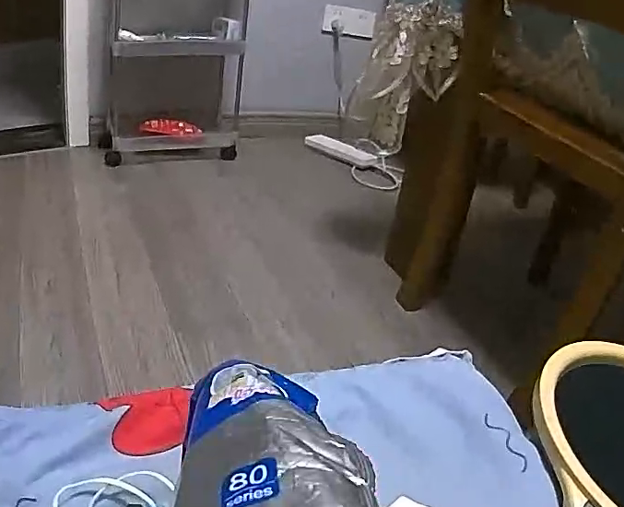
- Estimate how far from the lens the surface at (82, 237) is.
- Depth: 104.9 cm.
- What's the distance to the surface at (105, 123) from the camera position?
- 143.8 cm, roughly.
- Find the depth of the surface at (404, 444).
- It's about 38.8 cm away.
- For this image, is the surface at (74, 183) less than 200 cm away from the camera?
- Yes
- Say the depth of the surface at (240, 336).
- About 85.3 cm.
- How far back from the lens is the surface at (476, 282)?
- 114.0 cm or so.
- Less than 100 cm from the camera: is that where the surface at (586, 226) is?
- No
